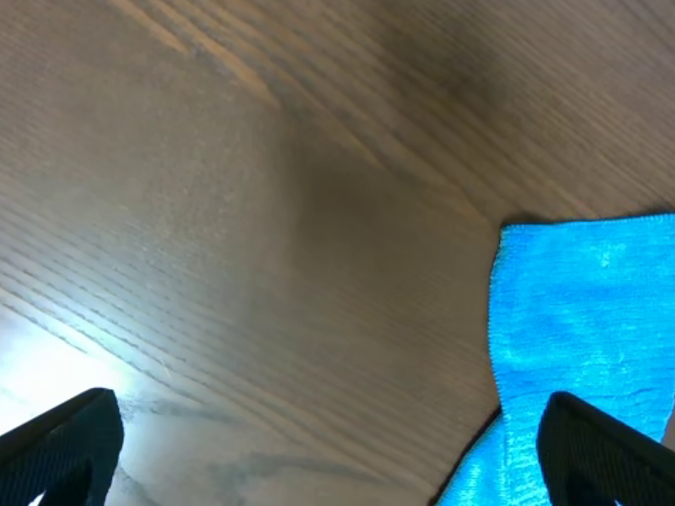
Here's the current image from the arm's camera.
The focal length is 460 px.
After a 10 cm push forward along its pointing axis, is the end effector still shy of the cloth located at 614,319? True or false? True
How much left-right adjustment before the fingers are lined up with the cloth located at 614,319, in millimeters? Estimate: 212 mm to the right.
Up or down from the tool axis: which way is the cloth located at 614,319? It's down.
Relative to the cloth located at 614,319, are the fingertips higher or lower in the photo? In the photo, the fingertips appear lower than the cloth located at 614,319.
